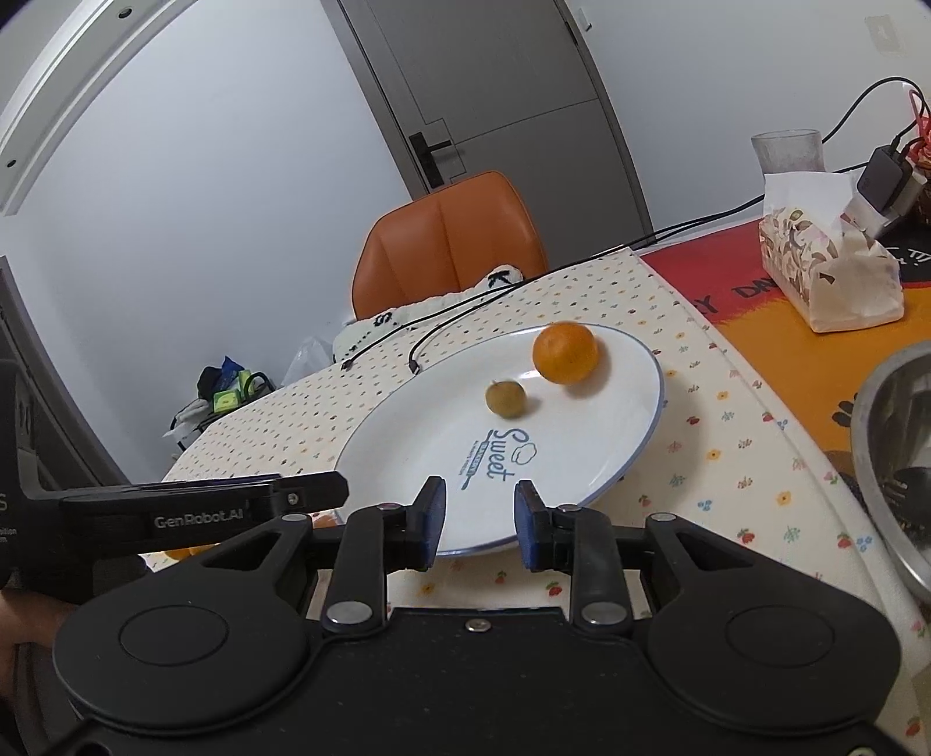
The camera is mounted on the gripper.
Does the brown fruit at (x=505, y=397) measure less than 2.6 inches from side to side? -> yes
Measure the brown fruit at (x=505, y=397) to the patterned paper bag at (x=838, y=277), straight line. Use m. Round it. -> 0.25 metres
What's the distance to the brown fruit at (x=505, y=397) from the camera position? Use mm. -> 292 millimetres
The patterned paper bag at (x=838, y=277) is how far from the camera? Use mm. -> 212 millimetres
